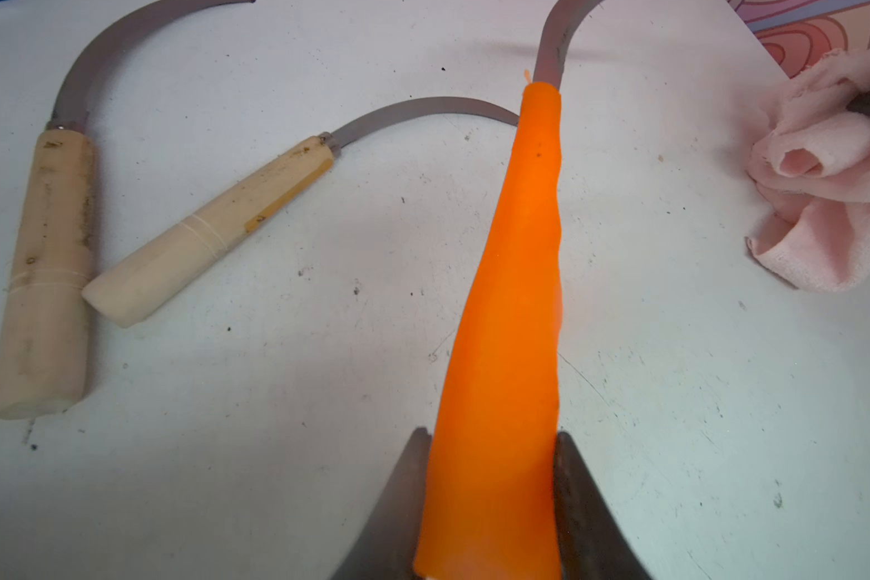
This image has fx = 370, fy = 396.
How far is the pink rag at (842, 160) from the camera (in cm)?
28.6
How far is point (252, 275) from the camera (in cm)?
19.9
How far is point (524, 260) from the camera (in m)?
0.100
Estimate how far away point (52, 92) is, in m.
0.211
